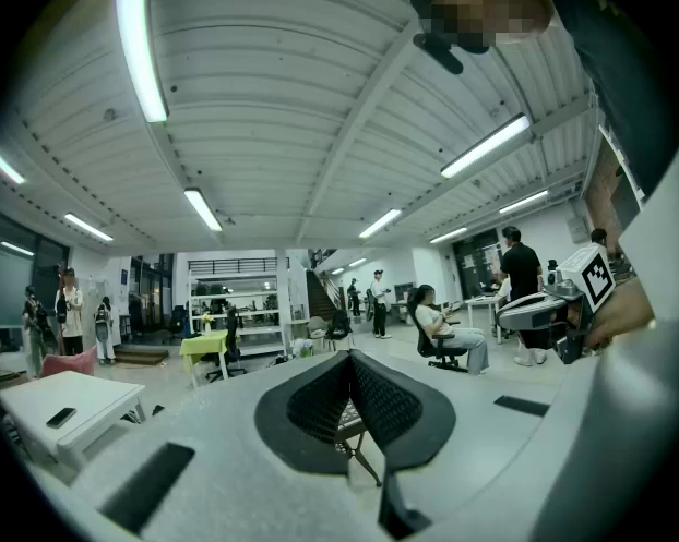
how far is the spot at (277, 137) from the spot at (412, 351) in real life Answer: 3.68 m
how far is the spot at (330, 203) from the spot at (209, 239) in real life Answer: 3.15 m
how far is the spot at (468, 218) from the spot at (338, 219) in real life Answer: 3.53 m
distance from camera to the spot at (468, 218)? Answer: 3.67 m
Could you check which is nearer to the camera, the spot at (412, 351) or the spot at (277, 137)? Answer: the spot at (277, 137)
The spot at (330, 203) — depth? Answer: 2.90 m
